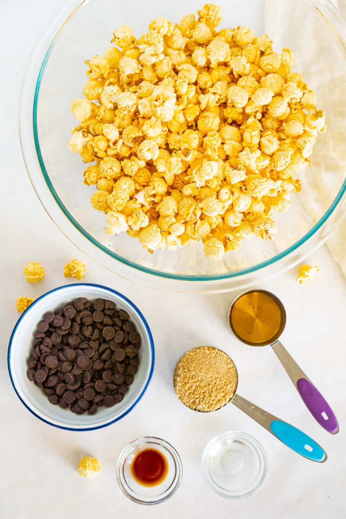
Which one is closer to the lens, the purple handled measuring cup near column 292, row 366 or point column 97, row 116, in this image?
=> Point column 97, row 116
The metal measuring cup near column 274, row 424 is how far from the camera?
=> 65.1cm
How far off is the pile of chocolate chips from whoever took this picture?
=> 64.1cm
Give me the range from the camera to the small glass bowl near column 142, row 489.
=> 66.6cm
What is the distance between the purple handled measuring cup near column 292, row 366 and point column 262, row 390, measured point to point?
=> 3.9cm
What is the true 3D distance from the small glass bowl near column 142, row 489 to the metal measuring cup near column 274, row 424?
=> 14.8cm
